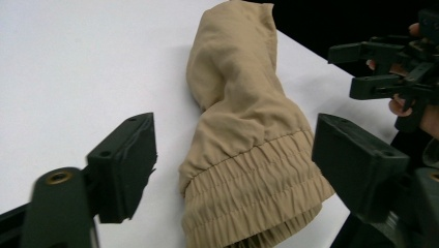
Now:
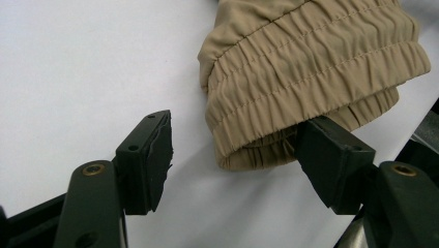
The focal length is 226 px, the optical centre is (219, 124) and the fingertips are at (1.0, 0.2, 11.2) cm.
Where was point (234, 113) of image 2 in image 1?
[202, 226]
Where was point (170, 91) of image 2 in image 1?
[155, 191]
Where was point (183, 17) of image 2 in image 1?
[169, 120]
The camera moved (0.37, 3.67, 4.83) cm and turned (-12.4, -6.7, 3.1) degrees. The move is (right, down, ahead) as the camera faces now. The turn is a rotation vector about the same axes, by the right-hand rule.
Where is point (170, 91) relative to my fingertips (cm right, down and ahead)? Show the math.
Same point in image 1: (155, 191)
Lens distortion: small
With the camera's turn undone = (155, 191) rotated by (12.4, 6.7, -3.1) degrees = (187, 142)
Disparity in y = 142 - 91 = 51 px
Pixels from centre = 142 - 124 = 18 px
Depth = (focal length * move down - pixels from centre * move ahead) / disparity = (226 * 3.67 - 18 * 4.83) / 51 = (829.42 - 86.94) / 51 = 742.48 / 51 = 14.6 cm
Right of the camera = (x - centre x) * depth / focal length = (170 - 219) * 14.6 / 226 = -3.2 cm
Down from the camera = (y - centre y) * depth / focal length = (91 - 124) * 14.6 / 226 = -2.1 cm
Offset = (right, down, depth) - fingertips = (-3.2, -2.1, 14.6) - (1.0, 0.2, 11.2) = (-4.2, -2.3, 3.4) cm
Between the fingers? no
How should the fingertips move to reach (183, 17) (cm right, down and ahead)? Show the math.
Same point in image 1: (169, 120)
Lens distortion: small
With the camera's turn undone = (169, 120) rotated by (12.4, 6.7, -3.1) degrees = (194, 73)
Disparity in y = 73 - 17 = 56 px
Pixels from centre = 73 - 124 = -51 px
Depth = (focal length * move down - pixels from centre * move ahead) / disparity = (226 * 3.67 - (-51) * 4.83) / 56 = (829.42 - (-246.33)) / 56 = 1075.75 / 56 = 19.2 cm
Right of the camera ~ -3.1 cm
Down from the camera ~ -9.3 cm
Offset = (right, down, depth) - fingertips = (-3.1, -9.3, 19.2) - (1.0, 0.2, 11.2) = (-4.1, -9.5, 8.0) cm
Between the fingers? no
